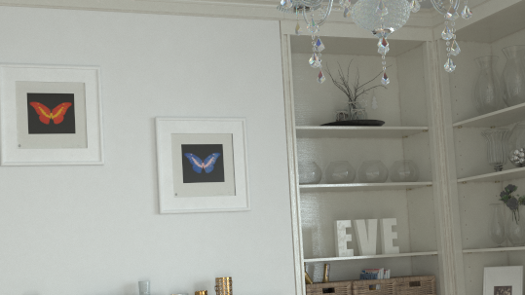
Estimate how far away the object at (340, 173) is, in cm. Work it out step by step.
Edges: (325, 172), (355, 172)
Actual span ≈ 17.7 cm
Span in the image = 355 − 325 = 30 px
Focal length ≈ 860 px
Depth = focal length × actual span / span in the image = 860 × 17.7 / 30 = 507.4 cm
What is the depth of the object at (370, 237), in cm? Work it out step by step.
Edges: (335, 238), (398, 236)
Actual span ≈ 36.3 cm
Span in the image = √((398 − 335)² + (238 − 236)²) = 63 px
Depth = focal length × actual span / span in the image = 860 × 36.3 / 63 = 495.5 cm
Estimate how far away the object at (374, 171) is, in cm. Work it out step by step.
Edges: (357, 171), (387, 171)
Actual span ≈ 17.9 cm
Span in the image = 387 − 357 = 30 px
Depth = focal length × actual span / span in the image = 860 × 17.9 / 30 = 513.1 cm
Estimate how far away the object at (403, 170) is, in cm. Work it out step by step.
Edges: (389, 171), (418, 171)
Actual span ≈ 17.3 cm
Span in the image = 418 − 389 = 29 px
Depth = focal length × actual span / span in the image = 860 × 17.3 / 29 = 513.0 cm
